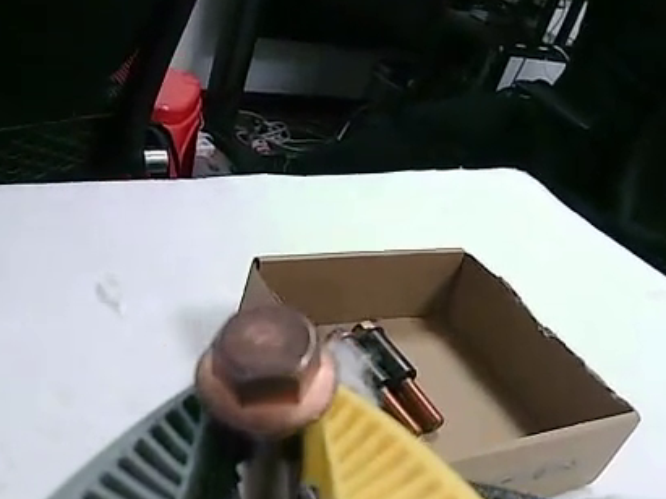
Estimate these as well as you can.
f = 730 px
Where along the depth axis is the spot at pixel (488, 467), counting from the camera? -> 13in.
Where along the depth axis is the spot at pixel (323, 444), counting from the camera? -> 4in.
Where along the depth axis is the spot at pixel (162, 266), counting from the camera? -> 17in.
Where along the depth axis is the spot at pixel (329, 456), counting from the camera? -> 4in.
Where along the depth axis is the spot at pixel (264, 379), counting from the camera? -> 4in.
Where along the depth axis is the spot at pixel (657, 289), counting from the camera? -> 25in.
